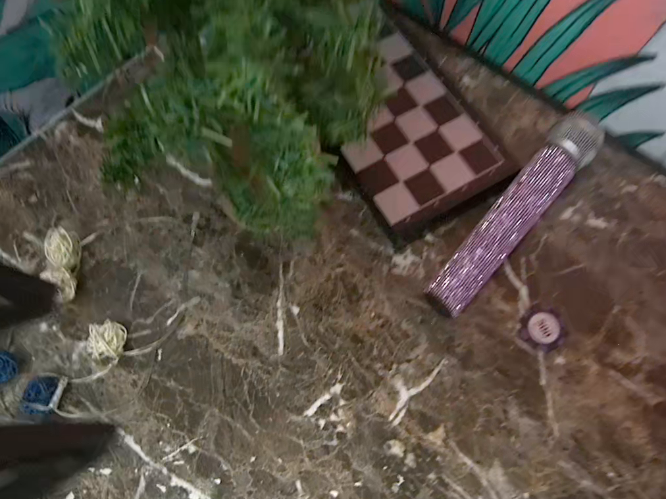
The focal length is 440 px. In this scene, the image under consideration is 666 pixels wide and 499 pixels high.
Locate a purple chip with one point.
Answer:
(541, 330)

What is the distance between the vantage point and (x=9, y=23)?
1.633 ft

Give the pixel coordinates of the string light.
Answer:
[106, 340]

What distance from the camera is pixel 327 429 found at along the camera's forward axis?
358 mm

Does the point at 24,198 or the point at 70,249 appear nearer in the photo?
the point at 70,249

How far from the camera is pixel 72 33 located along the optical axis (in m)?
0.254

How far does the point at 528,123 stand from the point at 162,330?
426 millimetres

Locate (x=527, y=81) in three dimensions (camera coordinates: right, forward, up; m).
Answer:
(0.235, 0.543, 0.186)

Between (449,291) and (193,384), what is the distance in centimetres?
23.3

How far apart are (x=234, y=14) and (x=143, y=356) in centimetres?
27.9

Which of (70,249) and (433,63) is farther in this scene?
(433,63)

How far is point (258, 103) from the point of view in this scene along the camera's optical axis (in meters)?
0.242

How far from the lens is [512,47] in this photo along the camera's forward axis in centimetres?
53.3

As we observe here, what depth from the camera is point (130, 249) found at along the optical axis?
17.47 inches

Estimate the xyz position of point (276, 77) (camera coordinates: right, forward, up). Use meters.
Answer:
(-0.029, 0.239, 0.082)

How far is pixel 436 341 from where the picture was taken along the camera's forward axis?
15.20 inches

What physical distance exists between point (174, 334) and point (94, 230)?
0.141 m

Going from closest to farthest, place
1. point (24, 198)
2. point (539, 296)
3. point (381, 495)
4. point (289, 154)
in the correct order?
point (289, 154)
point (381, 495)
point (539, 296)
point (24, 198)

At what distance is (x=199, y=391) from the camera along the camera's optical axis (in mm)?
378
